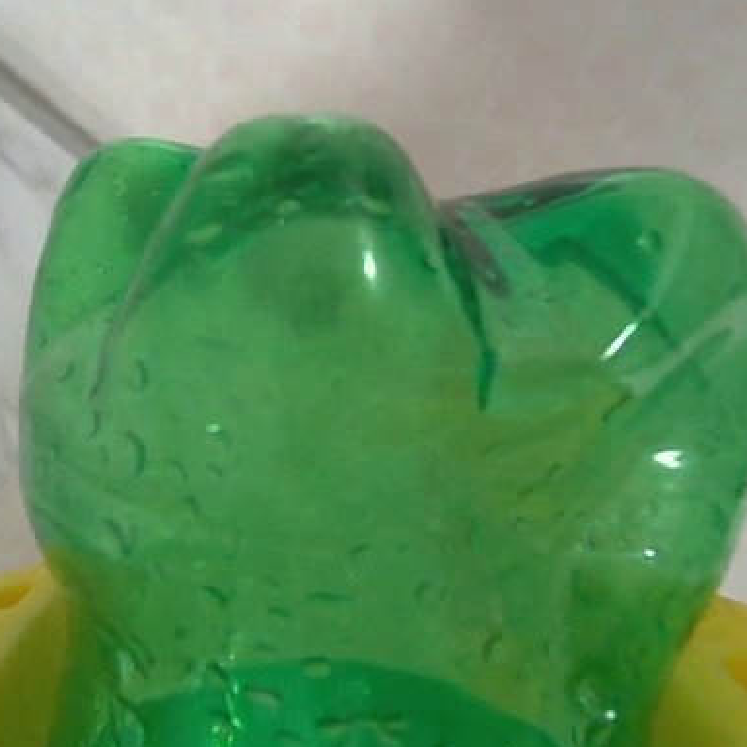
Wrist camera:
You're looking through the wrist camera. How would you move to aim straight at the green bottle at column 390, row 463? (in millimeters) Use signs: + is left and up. (-5, +33)
